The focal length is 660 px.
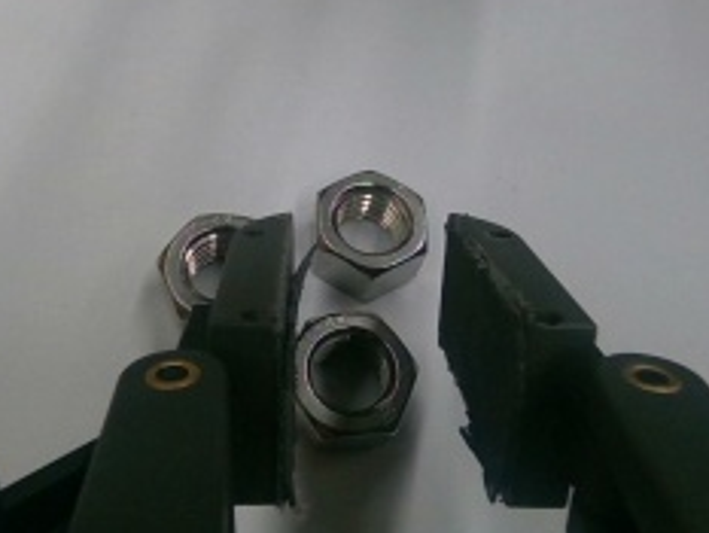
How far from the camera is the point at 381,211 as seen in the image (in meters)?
0.130

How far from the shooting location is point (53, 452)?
110 millimetres

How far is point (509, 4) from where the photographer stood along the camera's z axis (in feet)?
0.571

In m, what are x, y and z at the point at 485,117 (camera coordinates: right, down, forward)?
(0.030, -0.035, 0.156)

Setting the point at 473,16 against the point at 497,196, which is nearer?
the point at 497,196

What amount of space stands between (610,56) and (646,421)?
131 mm

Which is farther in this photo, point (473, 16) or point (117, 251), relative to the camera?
point (473, 16)

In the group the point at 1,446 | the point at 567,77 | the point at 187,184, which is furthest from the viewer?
the point at 567,77

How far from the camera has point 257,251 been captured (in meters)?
0.089

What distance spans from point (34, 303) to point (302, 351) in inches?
2.05

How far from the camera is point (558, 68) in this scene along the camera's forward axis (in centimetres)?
16.6

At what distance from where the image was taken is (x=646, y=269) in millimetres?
143

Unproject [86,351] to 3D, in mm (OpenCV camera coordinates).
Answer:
(-49, 15, 118)

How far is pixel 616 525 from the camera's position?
0.216ft

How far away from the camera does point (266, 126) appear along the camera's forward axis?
146 millimetres

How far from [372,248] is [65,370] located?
0.201 feet

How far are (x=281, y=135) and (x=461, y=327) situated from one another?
0.069 metres

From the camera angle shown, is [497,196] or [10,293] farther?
[497,196]

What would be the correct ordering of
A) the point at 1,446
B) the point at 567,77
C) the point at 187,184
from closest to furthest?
the point at 1,446 < the point at 187,184 < the point at 567,77

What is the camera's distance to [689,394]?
69 mm

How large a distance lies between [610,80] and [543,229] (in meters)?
0.050

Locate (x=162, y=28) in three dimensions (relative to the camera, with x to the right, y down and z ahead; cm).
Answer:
(-4.6, -5.8, 15.4)
